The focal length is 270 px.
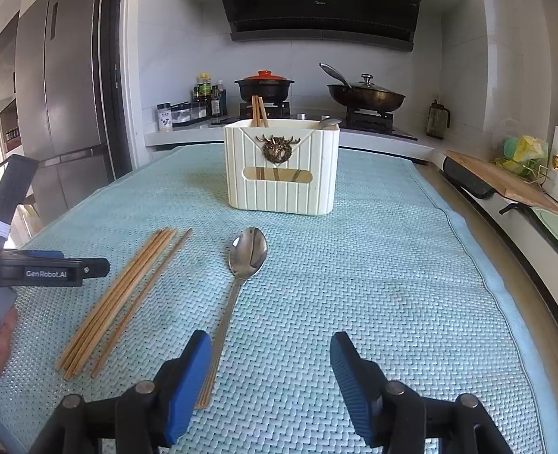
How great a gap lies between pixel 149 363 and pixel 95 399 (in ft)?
0.178

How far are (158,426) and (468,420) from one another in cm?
9.1

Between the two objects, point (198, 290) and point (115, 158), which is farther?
point (115, 158)

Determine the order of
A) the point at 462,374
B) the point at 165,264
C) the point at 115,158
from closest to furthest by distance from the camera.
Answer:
the point at 462,374
the point at 165,264
the point at 115,158

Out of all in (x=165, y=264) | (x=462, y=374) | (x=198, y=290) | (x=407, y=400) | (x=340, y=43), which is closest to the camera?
(x=407, y=400)

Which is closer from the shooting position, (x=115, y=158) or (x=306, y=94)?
(x=115, y=158)

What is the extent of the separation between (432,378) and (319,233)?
8.42 inches

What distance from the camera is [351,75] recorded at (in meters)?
1.149

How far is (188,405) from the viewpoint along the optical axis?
0.232 feet

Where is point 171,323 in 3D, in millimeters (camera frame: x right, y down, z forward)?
(-91, 79, 200)

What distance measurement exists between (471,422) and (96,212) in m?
0.550

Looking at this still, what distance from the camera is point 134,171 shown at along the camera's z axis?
24.92 inches

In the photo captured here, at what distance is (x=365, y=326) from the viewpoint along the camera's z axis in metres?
0.204

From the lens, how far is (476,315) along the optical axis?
0.204 metres

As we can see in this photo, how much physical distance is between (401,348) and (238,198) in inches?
11.62

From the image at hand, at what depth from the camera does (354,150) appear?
0.765 m

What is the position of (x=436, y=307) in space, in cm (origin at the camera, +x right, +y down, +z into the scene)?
(15.5, 7.2, 21.8)

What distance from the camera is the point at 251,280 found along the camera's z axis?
0.838ft

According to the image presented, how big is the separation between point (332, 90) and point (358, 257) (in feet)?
2.924

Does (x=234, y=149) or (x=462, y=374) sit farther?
(x=234, y=149)

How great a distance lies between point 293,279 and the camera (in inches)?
10.11

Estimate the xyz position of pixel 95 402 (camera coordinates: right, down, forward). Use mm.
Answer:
(-61, 55, 57)

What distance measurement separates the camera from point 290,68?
1192 millimetres
